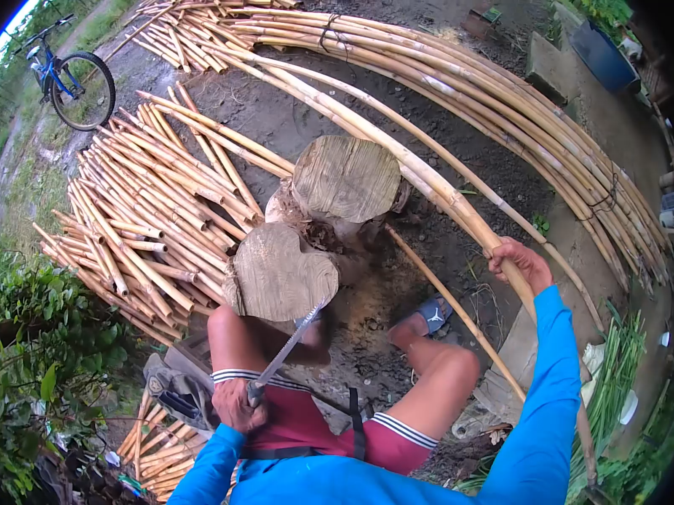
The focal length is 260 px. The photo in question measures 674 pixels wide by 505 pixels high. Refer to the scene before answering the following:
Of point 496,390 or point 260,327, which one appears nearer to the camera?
point 260,327

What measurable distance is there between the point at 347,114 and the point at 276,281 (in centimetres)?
45.7

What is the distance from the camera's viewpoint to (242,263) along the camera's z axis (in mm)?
514

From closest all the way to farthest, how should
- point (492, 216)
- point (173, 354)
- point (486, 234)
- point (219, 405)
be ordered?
point (219, 405) < point (486, 234) < point (173, 354) < point (492, 216)

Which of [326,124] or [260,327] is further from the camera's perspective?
[326,124]

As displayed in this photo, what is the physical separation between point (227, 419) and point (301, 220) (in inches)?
18.08

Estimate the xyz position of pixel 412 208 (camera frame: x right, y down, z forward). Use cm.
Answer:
(29.4, -17.4, 96.7)

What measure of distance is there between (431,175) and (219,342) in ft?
1.849

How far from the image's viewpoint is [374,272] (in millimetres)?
956

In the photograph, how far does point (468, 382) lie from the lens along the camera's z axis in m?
0.435

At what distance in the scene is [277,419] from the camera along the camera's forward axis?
413mm

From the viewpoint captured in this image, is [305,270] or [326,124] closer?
[305,270]

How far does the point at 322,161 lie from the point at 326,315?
60.9 centimetres

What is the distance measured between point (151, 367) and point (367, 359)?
0.766 metres

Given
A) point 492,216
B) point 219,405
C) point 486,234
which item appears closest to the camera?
point 219,405

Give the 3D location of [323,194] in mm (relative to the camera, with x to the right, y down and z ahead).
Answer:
(-27, -116, 510)

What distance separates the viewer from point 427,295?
3.059ft

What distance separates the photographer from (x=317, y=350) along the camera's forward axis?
79.9 centimetres

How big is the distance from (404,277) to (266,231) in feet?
2.002

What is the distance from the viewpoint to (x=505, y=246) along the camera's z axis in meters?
0.403

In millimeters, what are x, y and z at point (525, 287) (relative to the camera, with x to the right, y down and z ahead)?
(372, 64, 407)

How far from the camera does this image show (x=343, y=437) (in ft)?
1.539

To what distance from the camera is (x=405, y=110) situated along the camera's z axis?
0.989m
